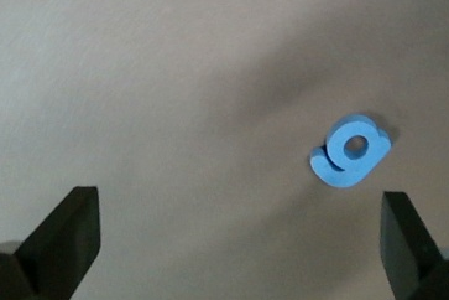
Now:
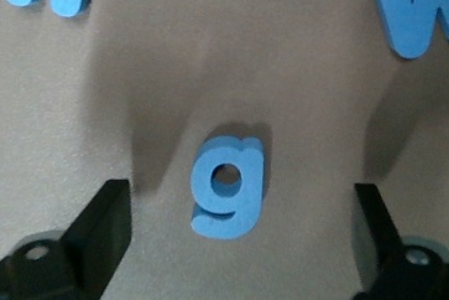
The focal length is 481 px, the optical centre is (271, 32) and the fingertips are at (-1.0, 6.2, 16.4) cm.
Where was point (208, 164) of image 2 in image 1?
[352, 130]
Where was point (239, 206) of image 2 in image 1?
[350, 169]
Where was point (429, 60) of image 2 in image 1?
out of view
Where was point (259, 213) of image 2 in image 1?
[360, 180]
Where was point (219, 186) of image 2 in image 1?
[347, 148]
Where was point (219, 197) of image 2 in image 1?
[343, 155]
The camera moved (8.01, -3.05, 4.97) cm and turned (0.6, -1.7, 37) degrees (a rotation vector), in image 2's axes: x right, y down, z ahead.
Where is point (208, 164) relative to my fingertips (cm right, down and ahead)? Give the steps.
Same point in image 1: (352, 130)
Lens distortion: small
Without the rotation = (352, 130) rotated by (-0.6, 1.7, -37) degrees = (411, 62)
Parallax in x = 411 - 208 = 203 px
Pixels from centre = 411 - 271 = 140 px
Depth = (focal length * move right - pixels from centre * move ahead) / parallax = (481 * 8.01 - 140 * 4.97) / 203 = (3852.81 - 695.8) / 203 = 3157.01 / 203 = 15.6 cm
Right of the camera = (x - centre x) * depth / focal length = (208 - 271) * 15.6 / 481 = -2.0 cm
Down from the camera = (y - centre y) * depth / focal length = (164 - 32) * 15.6 / 481 = 4.3 cm
From the fingertips = (right, down, depth) - fingertips = (-2.0, 4.3, 15.6) - (-1.0, 6.2, 16.4) = (-1.0, -1.9, -0.8) cm
Would the fingertips close on that exact spot? no
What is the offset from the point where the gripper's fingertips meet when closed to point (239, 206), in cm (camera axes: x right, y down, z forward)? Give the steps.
Same point in image 1: (350, 169)
Lens distortion: small
Without the rotation = (350, 169) rotated by (-0.6, 1.7, -37) degrees = (433, 95)
Parallax in x = 433 - 239 = 194 px
Pixels from centre = 433 - 271 = 162 px
Depth = (focal length * move right - pixels from centre * move ahead) / parallax = (481 * 8.01 - 162 * 4.97) / 194 = (3852.81 - 805.14) / 194 = 3047.67 / 194 = 15.7 cm
Right of the camera = (x - centre x) * depth / focal length = (239 - 271) * 15.7 / 481 = -1.0 cm
Down from the camera = (y - centre y) * depth / focal length = (206 - 32) * 15.7 / 481 = 5.7 cm
From the fingertips = (right, down, depth) - fingertips = (-1.0, 5.7, 15.7) - (-1.0, 6.2, 16.4) = (0.0, -0.5, -0.7) cm
Would the fingertips close on that exact spot? yes
